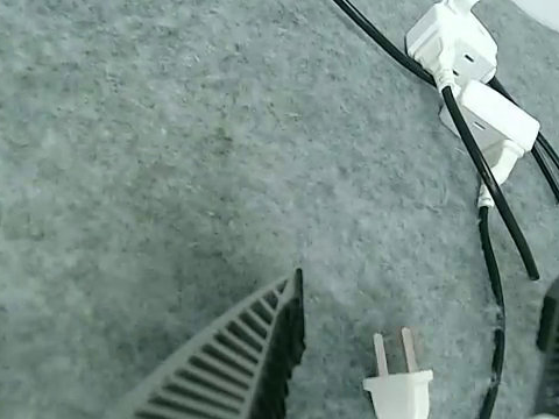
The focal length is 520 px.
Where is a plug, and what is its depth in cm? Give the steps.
Position in the image: (400, 391)
Edges: (370, 398), (428, 403)
Apparent size = √((428 - 370)² + (403 - 398)²) = 58 px
Physical size ≈ 1.9 cm
Depth = focal length × physical size / apparent size = 520 × 1.9 / 58 = 17.0 cm
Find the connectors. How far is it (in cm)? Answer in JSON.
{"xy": [452, 43], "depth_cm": 26.1}
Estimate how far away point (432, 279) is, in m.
0.203
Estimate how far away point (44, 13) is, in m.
0.160
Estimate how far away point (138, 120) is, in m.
0.163
